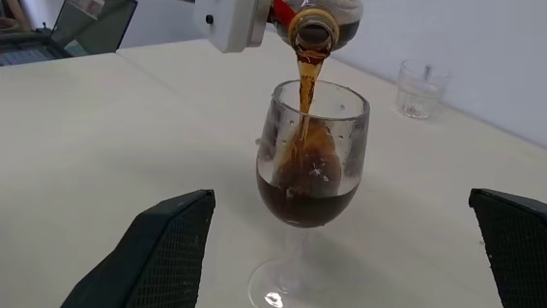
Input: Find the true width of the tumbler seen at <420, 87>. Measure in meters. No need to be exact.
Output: 0.07 meters
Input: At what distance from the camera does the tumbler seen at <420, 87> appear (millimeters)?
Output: 587 millimeters
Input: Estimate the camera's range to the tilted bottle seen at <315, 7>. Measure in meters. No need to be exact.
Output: 0.22 meters
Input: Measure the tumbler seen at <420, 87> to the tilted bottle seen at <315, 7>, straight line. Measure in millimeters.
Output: 403 millimeters
